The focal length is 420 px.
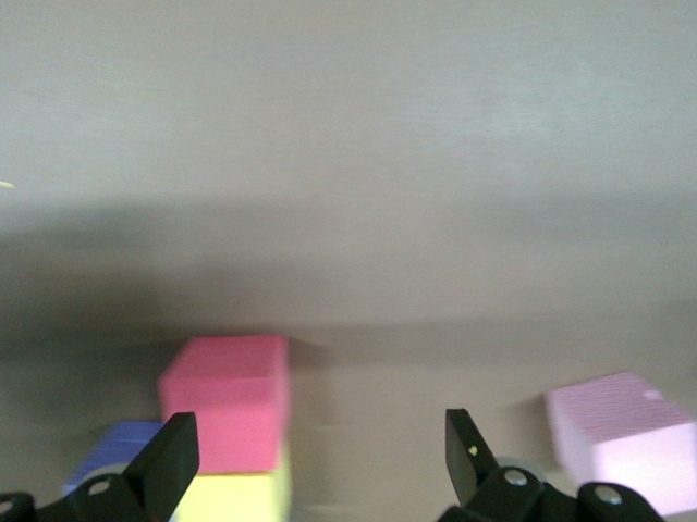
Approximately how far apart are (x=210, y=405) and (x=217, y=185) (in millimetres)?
129

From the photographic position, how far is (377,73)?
0.811 ft

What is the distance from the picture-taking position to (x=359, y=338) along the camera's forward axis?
11.22 inches

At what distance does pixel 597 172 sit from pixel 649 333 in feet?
0.400

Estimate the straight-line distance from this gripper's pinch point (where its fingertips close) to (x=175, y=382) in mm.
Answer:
100

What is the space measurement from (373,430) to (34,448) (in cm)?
24.2

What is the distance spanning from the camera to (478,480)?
11.4cm

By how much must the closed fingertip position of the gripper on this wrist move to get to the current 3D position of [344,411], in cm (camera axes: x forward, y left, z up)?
(13.4, -0.6, -4.6)

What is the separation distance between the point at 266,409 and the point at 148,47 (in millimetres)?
216

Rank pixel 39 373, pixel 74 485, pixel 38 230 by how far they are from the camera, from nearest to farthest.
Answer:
1. pixel 74 485
2. pixel 38 230
3. pixel 39 373

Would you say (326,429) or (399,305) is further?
(326,429)

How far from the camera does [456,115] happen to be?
254mm

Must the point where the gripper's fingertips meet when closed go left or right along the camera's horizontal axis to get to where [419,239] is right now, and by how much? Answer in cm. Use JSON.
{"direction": "right", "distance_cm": 5.5}

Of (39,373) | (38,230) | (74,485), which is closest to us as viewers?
(74,485)

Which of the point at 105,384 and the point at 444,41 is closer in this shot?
the point at 444,41

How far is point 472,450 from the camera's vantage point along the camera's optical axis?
4.73 inches

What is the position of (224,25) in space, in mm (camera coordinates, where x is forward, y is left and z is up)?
(239, 72, 136)

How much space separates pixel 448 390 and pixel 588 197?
159 millimetres

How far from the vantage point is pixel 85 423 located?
0.294 m

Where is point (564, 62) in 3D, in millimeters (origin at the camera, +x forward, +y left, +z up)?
(248, -127, 119)

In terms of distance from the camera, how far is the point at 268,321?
0.915 feet

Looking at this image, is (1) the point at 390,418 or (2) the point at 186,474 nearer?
(2) the point at 186,474

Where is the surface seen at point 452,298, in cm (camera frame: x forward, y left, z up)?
(28.0, -6.7, -2.4)

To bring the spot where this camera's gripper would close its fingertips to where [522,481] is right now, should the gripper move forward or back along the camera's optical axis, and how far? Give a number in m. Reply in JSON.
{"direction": "back", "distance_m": 0.062}

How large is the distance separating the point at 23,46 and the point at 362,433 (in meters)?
0.321

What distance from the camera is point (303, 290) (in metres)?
0.276

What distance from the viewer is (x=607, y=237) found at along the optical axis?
0.897 ft
